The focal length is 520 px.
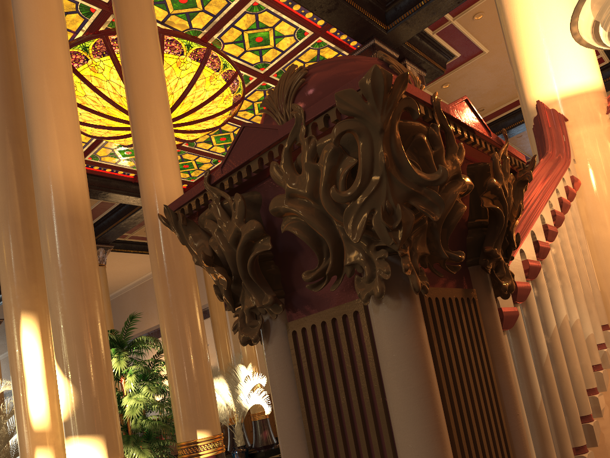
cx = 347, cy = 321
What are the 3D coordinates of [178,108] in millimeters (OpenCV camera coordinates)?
(-2558, -3197, 7777)

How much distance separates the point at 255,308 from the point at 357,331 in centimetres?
18

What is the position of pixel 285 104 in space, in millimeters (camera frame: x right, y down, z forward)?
(-97, -332, 793)

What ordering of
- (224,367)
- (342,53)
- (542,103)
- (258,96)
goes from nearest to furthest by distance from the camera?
(542,103) → (342,53) → (258,96) → (224,367)

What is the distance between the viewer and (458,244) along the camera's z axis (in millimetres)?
844

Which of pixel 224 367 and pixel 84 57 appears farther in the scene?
pixel 224 367

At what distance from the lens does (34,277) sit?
412cm

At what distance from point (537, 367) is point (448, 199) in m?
0.88

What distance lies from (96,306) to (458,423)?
3470 millimetres

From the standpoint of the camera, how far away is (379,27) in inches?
286

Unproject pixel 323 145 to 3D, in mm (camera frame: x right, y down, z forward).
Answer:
(-31, -219, 645)

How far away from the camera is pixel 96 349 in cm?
353

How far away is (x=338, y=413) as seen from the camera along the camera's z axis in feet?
2.45

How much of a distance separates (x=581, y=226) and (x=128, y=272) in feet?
57.8

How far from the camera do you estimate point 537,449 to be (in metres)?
1.30

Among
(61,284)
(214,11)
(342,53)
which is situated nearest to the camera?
(61,284)

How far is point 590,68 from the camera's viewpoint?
2.23 m

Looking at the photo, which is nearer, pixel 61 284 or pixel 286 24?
pixel 61 284

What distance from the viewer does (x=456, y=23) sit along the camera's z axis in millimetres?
7957

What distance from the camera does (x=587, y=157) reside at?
85.5 inches

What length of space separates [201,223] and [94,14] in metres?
7.27

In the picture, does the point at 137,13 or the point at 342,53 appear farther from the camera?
the point at 342,53

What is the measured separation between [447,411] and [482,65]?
32.9ft
